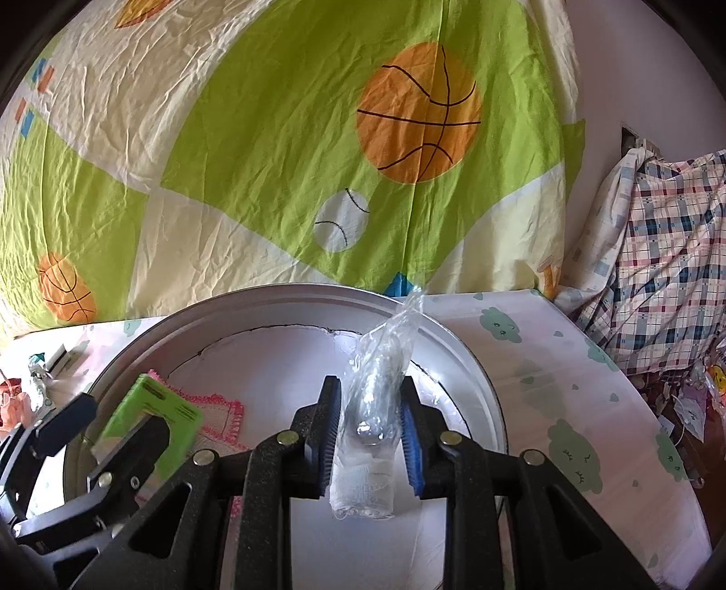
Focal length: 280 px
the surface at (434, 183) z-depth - 27.1 cm
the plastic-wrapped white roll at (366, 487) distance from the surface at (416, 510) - 4.1 cm
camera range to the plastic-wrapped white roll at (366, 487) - 11.8 cm
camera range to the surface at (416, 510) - 12.8 cm
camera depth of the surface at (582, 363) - 22.2 cm
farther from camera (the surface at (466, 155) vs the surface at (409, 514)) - the surface at (466, 155)
